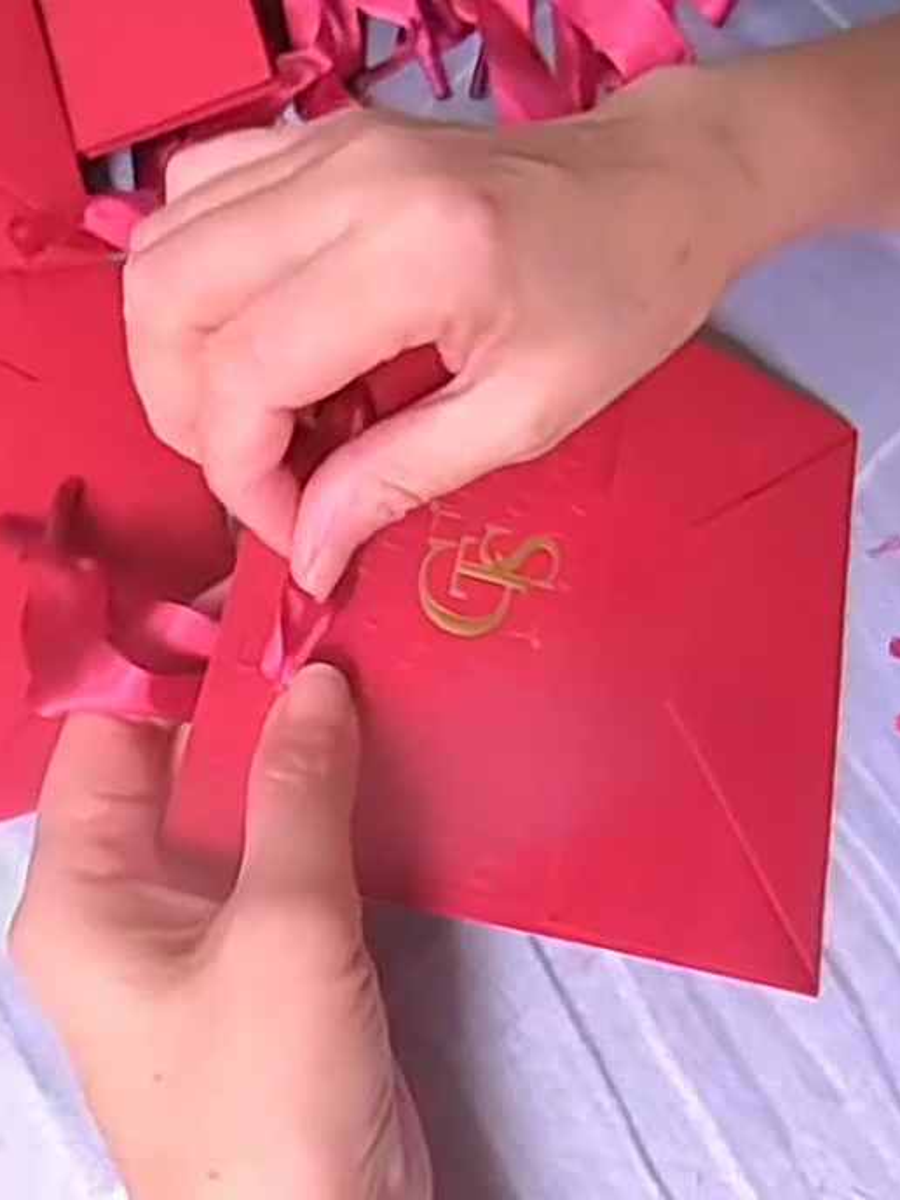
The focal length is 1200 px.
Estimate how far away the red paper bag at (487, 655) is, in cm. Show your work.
Edge pixels: (206, 672), (842, 672)
Physical size ≈ 13.8 cm
Apparent size = 842 - 206 = 636 px
Depth = focal length × physical size / apparent size = 1200 × 13.8 / 636 = 26.0 cm
